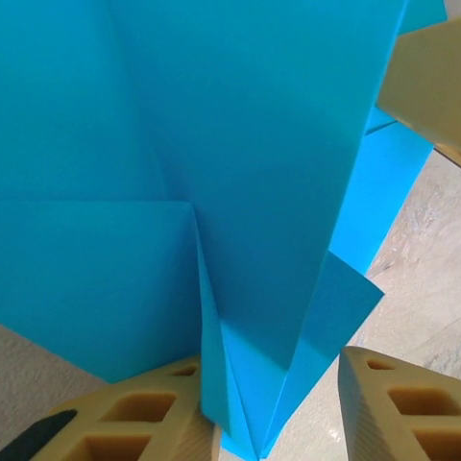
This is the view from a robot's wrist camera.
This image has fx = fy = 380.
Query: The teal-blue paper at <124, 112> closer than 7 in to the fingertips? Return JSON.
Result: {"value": true}
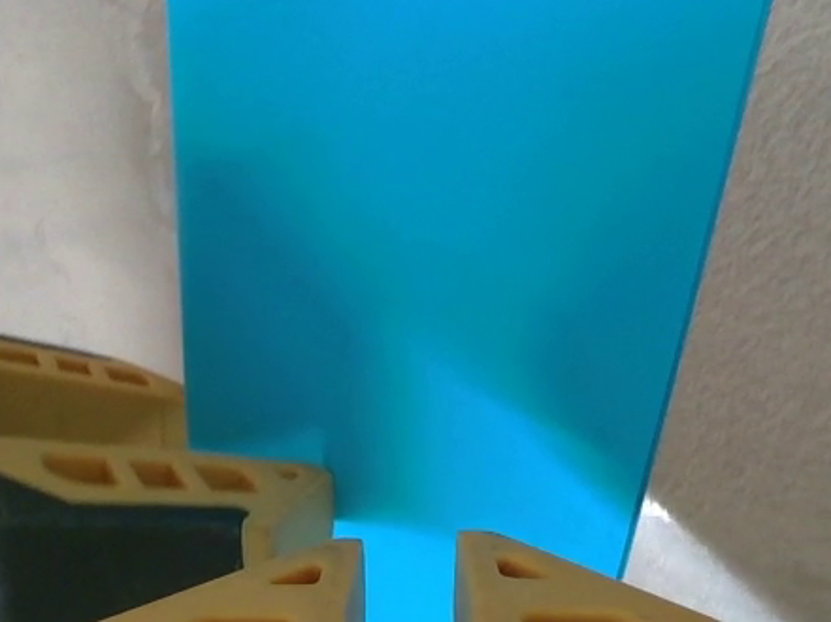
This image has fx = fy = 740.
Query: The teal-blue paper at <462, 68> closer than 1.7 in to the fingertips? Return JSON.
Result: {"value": false}
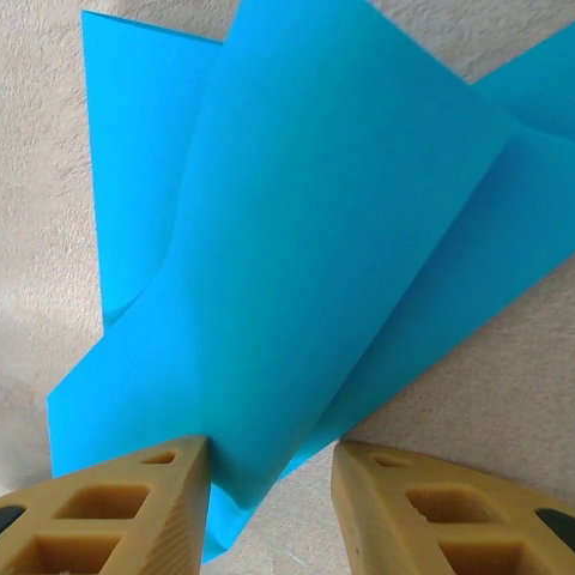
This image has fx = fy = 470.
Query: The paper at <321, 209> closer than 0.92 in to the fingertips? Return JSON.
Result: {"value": false}
